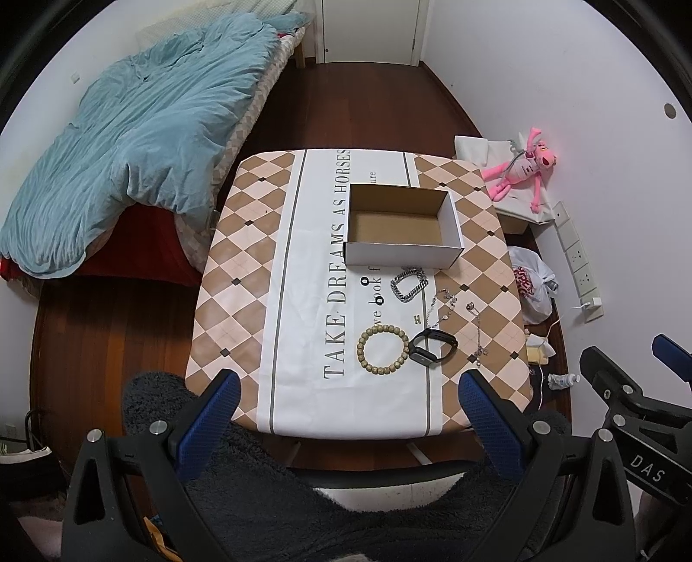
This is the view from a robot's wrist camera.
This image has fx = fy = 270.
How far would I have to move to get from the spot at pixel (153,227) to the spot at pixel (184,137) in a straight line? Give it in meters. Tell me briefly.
Straight line: 0.220 m.
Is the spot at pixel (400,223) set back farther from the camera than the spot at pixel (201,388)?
yes
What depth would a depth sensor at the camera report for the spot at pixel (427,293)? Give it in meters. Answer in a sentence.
I'd say 0.411 m.
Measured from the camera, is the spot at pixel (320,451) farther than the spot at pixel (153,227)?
yes
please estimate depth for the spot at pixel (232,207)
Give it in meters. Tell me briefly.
Roughly 0.475 m.
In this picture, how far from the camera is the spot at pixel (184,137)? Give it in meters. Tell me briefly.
Maybe 0.398 m.
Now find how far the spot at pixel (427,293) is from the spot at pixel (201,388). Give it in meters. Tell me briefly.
Roughly 0.388 m in a straight line.
